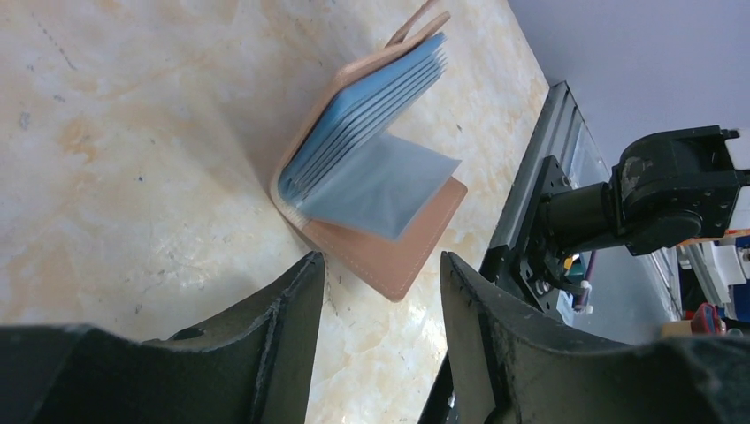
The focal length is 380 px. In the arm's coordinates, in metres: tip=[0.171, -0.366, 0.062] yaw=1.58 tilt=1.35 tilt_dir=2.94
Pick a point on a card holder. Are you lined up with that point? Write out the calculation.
Card holder: pixel (384, 252)
Where the gripper would land if it went straight down: (309, 282)
Error right in the image ≈ 0.025 m
Error up in the image ≈ 0.015 m
Image right, in the arm's axes = (cos(yaw), sin(yaw)) = (cos(1.58), sin(1.58)) = (-0.009, 1.000)
Image up, in the arm's axes = (-sin(yaw), cos(yaw)) = (-1.000, -0.009)
Move = error right × image right + error up × image up = 0.025 × (-0.009, 1.000) + 0.015 × (-1.000, -0.009) = (-0.015, 0.025) m
Target = tip + move = (0.171, -0.366) + (-0.015, 0.025) = (0.156, -0.341) m
Distance to move = √((-0.015)² + 0.025²) = 0.029 m
Lined up (within 0.02 m)? 0.029 ≥ 0.02, so no
